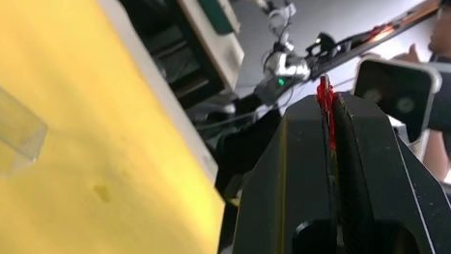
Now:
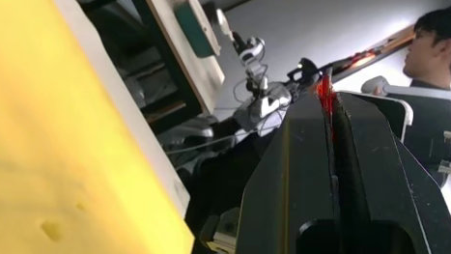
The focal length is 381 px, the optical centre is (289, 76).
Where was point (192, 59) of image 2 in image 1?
[213, 37]
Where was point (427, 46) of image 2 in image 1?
[450, 22]
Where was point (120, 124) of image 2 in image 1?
[152, 98]
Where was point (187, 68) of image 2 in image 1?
[209, 45]
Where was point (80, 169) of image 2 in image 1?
[121, 139]
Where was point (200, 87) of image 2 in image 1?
[221, 64]
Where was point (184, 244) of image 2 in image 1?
[216, 210]
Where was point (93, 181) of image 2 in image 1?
[133, 150]
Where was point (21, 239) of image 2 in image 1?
[79, 198]
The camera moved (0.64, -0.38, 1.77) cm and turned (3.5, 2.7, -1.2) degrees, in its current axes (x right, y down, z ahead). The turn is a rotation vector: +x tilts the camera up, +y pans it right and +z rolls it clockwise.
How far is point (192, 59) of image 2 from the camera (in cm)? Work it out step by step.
In image 1: (213, 37)
Lens distortion: small
Corrected for the turn = (213, 37) rotated by (-3.5, -2.7, 1.2) degrees = (195, 58)
Shift in x = 195 - 192 = 3 px, too small to triangulate
Depth by eye ≈ 140.6 cm
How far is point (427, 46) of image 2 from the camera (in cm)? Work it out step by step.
In image 1: (450, 22)
Lens distortion: small
Corrected for the turn = (450, 22) rotated by (-3.5, -2.7, 1.2) degrees = (429, 49)
Shift in y = 49 - 46 = 3 px, too small to triangulate
Depth by eye ≈ 118.9 cm
